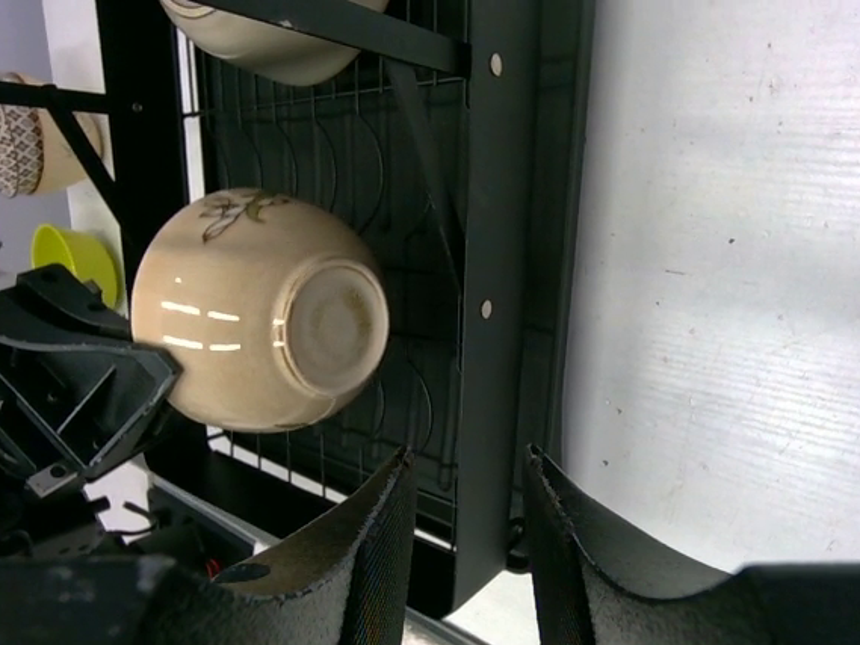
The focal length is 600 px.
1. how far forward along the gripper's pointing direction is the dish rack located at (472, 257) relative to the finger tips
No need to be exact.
10 centimeters
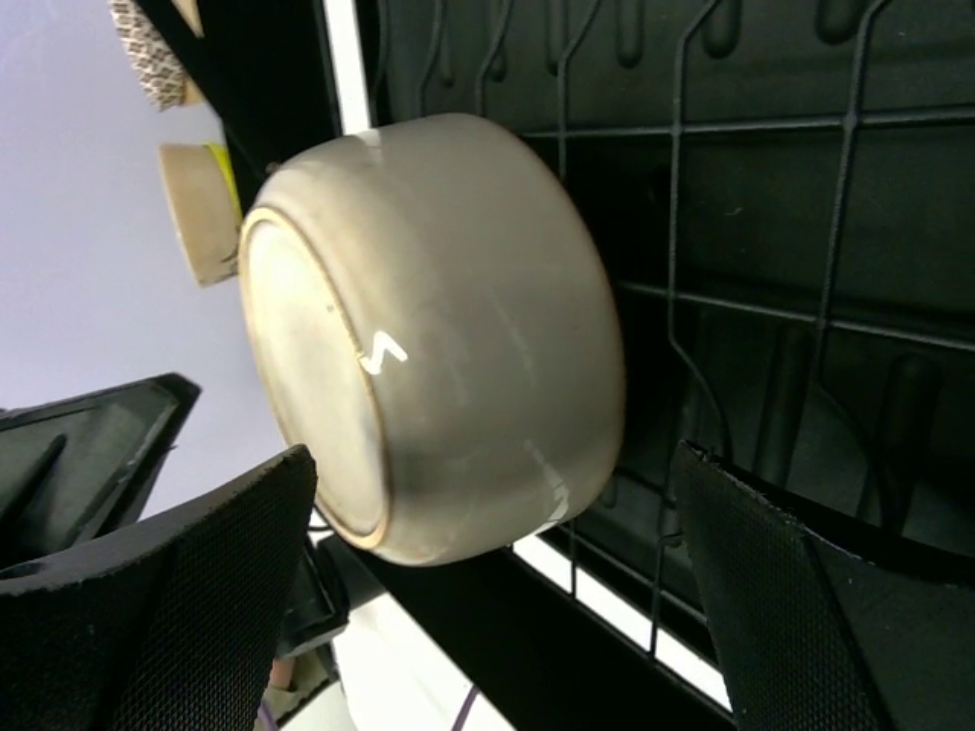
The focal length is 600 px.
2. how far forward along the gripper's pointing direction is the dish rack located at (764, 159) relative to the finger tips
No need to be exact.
6 centimeters
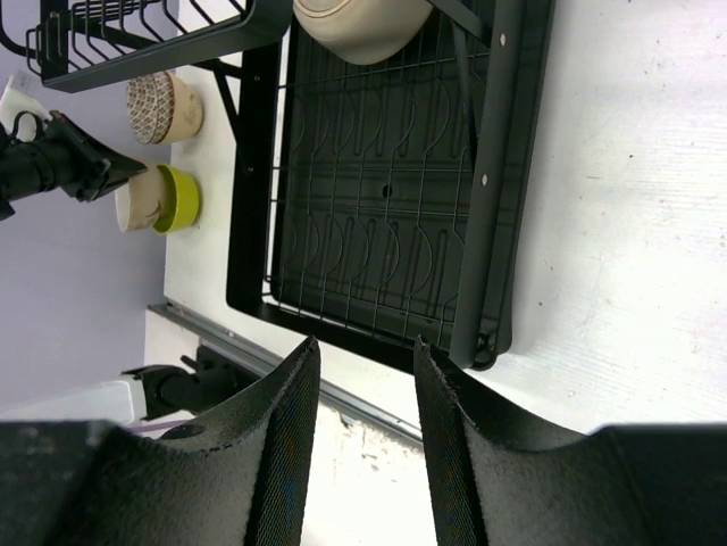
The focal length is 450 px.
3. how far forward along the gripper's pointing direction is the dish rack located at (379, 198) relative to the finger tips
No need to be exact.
28 centimeters
